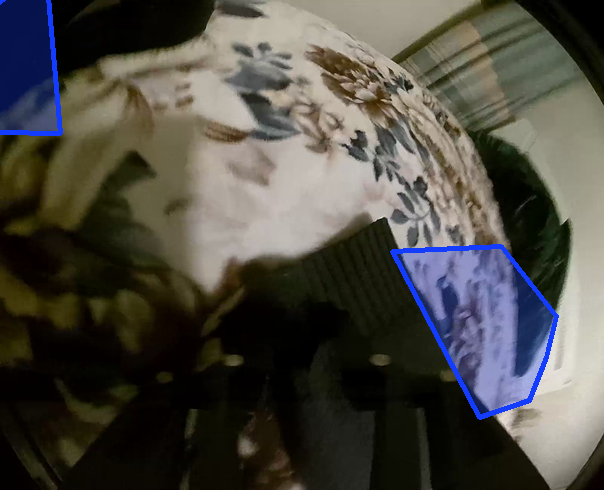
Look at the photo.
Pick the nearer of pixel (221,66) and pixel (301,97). Pixel (221,66).
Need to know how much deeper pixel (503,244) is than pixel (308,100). 0.235 m.
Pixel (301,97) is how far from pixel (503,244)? 0.495 m.
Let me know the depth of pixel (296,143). 0.108 m.
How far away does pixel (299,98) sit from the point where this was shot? 0.119 m.
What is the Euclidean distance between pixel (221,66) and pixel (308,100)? 0.060 m.
